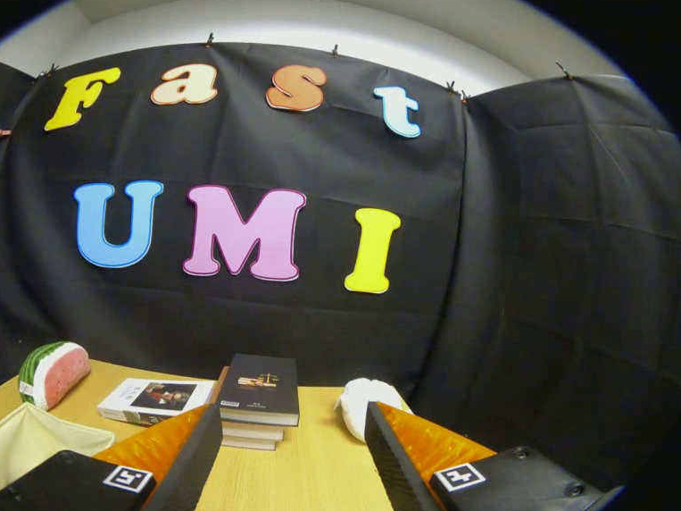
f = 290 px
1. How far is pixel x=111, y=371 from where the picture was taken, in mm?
about 595 millimetres
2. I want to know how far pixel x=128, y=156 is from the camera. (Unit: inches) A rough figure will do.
about 29 inches
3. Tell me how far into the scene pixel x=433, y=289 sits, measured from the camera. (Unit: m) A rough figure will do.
about 1.06 metres
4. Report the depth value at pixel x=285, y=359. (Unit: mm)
about 696 millimetres
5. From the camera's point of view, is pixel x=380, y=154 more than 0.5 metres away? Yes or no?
yes
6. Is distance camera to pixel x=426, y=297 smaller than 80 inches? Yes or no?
yes
